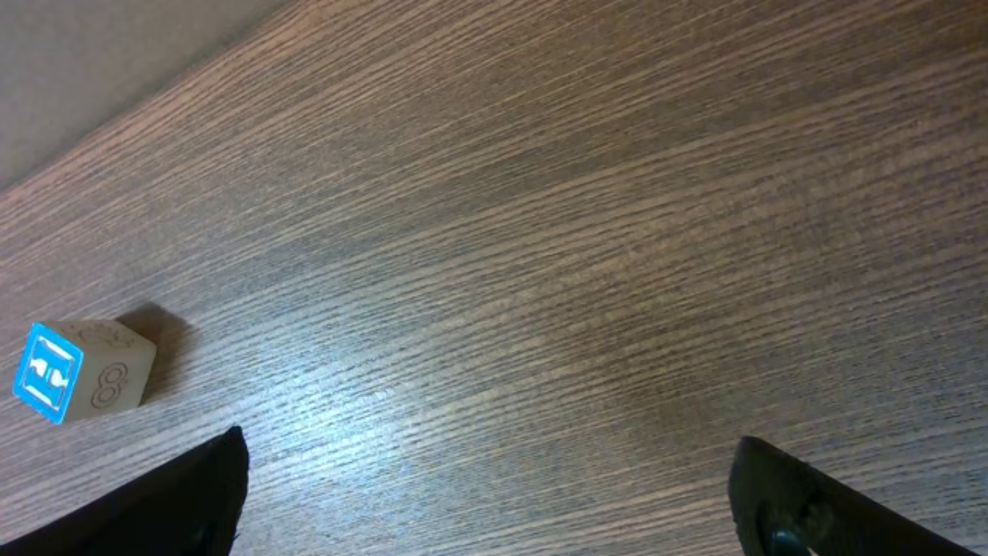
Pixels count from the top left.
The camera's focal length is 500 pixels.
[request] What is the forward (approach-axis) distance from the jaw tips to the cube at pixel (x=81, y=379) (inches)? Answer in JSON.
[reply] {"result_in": 2.9}
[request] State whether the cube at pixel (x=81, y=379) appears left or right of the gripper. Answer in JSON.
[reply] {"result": "left"}
